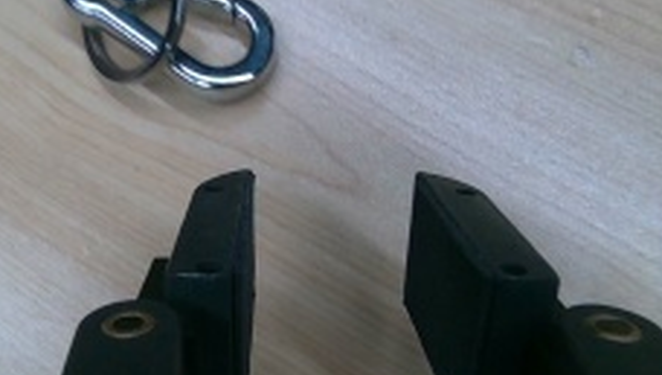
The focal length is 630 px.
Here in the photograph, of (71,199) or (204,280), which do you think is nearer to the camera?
(204,280)

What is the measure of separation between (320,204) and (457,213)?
4.2 cm

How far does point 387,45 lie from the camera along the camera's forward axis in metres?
0.134

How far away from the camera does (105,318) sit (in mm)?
68

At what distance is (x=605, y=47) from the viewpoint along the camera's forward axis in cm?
13.4

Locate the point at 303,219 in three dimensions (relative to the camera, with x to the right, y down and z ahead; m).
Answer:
(-0.006, 0.006, 0.125)

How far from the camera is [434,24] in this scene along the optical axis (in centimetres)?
13.5

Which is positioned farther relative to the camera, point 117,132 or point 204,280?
point 117,132

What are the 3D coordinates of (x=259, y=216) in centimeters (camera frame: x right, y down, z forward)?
(-1.4, 0.6, 12.5)

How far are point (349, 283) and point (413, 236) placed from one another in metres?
0.028

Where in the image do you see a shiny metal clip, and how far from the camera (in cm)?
(166, 13), 13.4 cm

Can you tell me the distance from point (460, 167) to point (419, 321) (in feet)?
0.123

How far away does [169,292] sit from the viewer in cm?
7.2

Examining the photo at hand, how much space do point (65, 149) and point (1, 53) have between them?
27 mm

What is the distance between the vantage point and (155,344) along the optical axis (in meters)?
0.065

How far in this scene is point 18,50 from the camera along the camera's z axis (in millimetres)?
132

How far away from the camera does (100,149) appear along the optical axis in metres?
0.127
